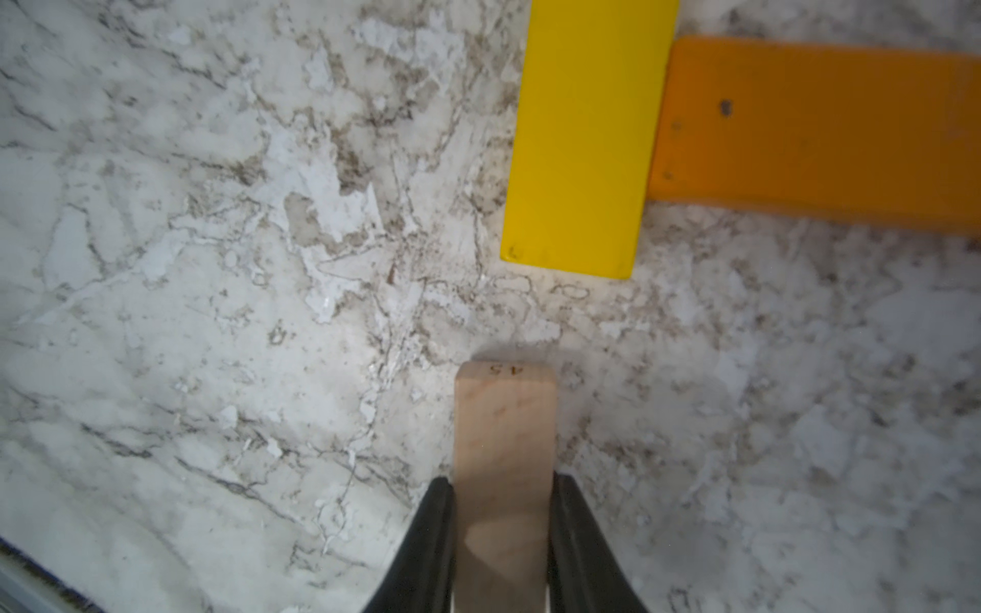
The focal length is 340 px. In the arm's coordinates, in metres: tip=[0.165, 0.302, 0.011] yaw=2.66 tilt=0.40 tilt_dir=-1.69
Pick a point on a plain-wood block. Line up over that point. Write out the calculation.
Plain-wood block: pixel (504, 418)
Where the gripper would land: (495, 500)
Error right in the picture: about 0.003 m
Error up in the picture: about 0.026 m
Picture right, in the arm's axes = (cos(yaw), sin(yaw)) = (cos(2.66), sin(2.66)) = (-0.886, 0.463)
Picture up, in the arm's axes = (-sin(yaw), cos(yaw)) = (-0.463, -0.886)
Move = error right * picture right + error up * picture up = 0.003 * (-0.886, 0.463) + 0.026 * (-0.463, -0.886) = (-0.015, -0.022) m
Goal = tip + move = (0.165, 0.302) + (-0.015, -0.022) = (0.150, 0.280) m
Length of the move = sqrt((-0.015)^2 + (-0.022)^2) = 0.027 m
Lined up before moving (within 0.02 m)? 0.027 >= 0.02, so no
